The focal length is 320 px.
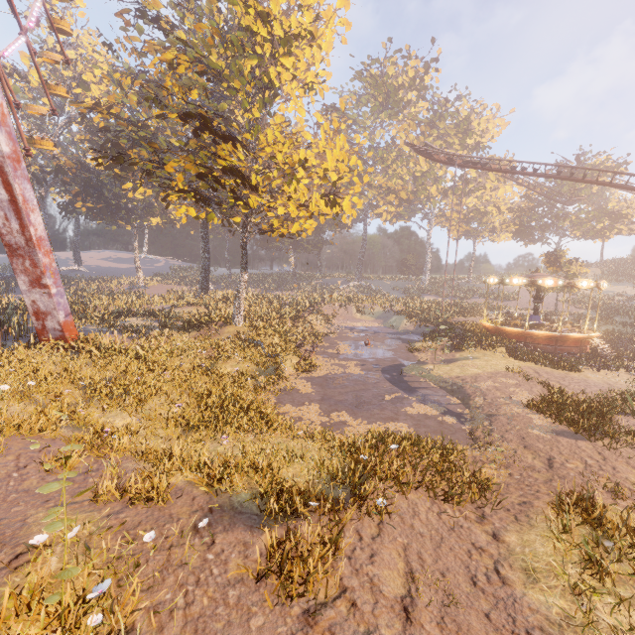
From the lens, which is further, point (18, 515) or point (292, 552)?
point (18, 515)

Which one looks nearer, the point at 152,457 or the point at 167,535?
the point at 167,535

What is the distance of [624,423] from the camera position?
1062 centimetres

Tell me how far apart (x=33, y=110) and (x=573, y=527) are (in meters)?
33.1

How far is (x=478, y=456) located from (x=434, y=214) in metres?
59.4

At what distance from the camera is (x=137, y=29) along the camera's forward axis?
1101 inches

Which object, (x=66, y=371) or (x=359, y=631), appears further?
(x=66, y=371)

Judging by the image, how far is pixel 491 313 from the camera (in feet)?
121

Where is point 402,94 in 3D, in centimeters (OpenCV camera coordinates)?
(1463, -3841, 5475)

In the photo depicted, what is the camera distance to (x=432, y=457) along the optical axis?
308 inches

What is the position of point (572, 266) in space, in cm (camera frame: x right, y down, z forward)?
(2849, -570, 3541)

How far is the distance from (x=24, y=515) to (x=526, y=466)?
10.7 metres

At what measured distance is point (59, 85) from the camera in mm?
23984

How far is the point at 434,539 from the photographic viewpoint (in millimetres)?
5539

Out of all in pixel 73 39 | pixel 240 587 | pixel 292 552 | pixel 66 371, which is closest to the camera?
pixel 240 587

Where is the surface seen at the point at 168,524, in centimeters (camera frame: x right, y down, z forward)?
(-253, 350, 538)

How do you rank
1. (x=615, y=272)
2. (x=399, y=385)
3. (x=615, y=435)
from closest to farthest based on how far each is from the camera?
(x=615, y=435) → (x=399, y=385) → (x=615, y=272)

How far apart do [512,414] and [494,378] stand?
456 centimetres

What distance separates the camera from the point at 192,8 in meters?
26.4

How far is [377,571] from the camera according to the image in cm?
472

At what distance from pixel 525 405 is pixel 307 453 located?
8.86 metres

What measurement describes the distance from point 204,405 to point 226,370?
3.25m

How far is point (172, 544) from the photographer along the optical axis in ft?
16.3
